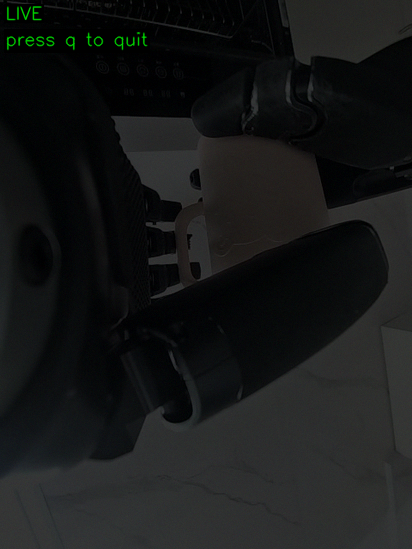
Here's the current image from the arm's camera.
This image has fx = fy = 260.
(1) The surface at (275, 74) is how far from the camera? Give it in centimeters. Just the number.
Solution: 11.6
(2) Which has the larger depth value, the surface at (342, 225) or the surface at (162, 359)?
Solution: surface at (342, 225)
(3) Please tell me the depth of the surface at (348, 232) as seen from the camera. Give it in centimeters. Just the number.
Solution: 9.6
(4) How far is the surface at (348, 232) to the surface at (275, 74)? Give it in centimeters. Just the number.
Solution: 7.9
